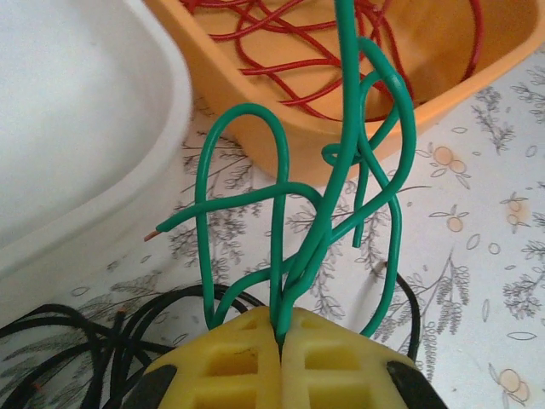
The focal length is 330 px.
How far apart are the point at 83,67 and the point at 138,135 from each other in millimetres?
57

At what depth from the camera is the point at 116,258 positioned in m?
0.15

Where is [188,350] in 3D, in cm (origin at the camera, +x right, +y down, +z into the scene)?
(-1.8, 3.1, 7.0)

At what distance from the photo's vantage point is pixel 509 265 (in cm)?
16.7

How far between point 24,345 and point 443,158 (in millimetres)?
221

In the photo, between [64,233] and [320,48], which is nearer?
[64,233]

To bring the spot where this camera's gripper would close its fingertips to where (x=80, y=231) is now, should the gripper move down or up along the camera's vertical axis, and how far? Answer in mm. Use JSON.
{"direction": "up", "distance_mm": 27}

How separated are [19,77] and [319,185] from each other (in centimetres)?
17.3

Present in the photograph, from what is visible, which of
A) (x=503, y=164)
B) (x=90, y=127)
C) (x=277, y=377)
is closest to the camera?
(x=277, y=377)

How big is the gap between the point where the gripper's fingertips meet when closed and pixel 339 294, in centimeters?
6.5

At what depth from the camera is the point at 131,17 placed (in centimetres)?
12.6

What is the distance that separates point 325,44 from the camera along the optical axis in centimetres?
21.3

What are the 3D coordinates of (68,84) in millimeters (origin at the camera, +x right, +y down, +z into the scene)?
(-114, -66, 180)

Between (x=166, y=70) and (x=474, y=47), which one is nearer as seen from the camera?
(x=166, y=70)

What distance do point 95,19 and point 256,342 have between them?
0.22m

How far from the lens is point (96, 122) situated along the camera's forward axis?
0.17 m

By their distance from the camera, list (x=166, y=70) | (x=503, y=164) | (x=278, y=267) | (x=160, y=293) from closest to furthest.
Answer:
1. (x=278, y=267)
2. (x=166, y=70)
3. (x=160, y=293)
4. (x=503, y=164)

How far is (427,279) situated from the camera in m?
0.16

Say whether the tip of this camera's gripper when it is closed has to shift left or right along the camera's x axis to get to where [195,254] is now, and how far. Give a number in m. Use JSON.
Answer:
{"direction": "left", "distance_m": 0.039}

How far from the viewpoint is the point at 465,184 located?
184 millimetres

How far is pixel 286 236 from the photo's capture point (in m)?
0.16

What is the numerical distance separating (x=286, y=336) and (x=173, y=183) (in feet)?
0.36

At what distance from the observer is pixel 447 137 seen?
19.6 centimetres

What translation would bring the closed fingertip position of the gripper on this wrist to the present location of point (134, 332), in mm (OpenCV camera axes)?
(-59, 17, 40)

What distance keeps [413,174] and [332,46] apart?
3.88 inches

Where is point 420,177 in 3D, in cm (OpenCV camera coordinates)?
(8.0, -1.5, 18.3)

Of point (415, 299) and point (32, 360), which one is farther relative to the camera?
point (415, 299)
